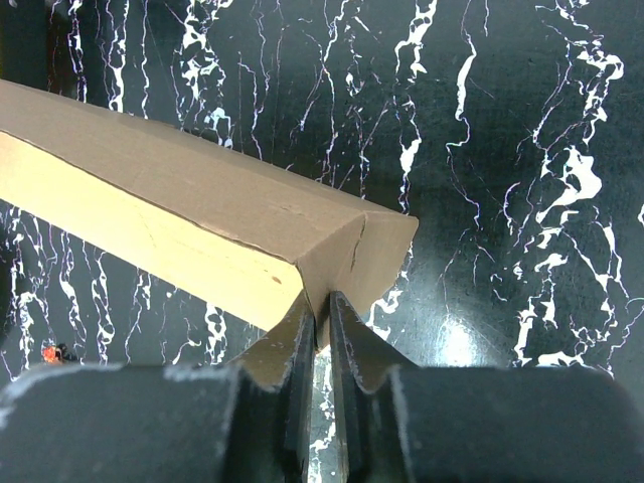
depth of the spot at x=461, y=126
0.307 m.
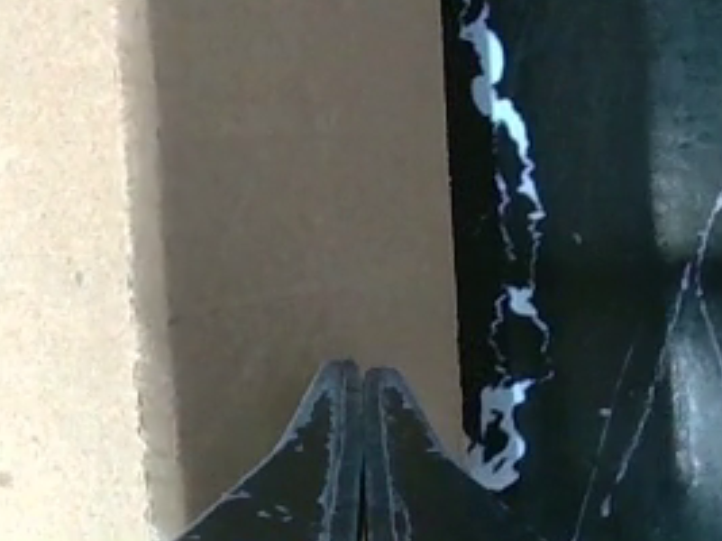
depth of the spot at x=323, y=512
0.097 m.
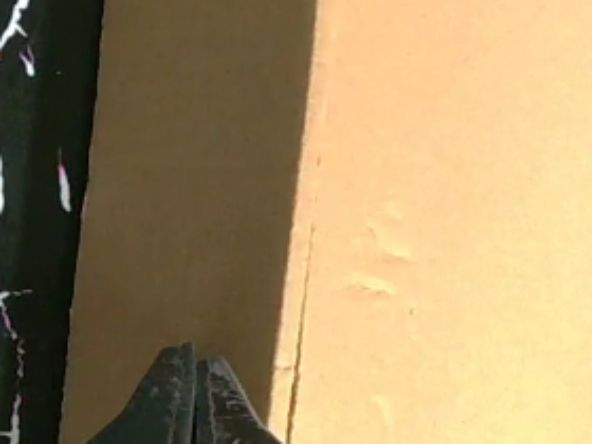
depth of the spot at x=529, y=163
0.218 m.
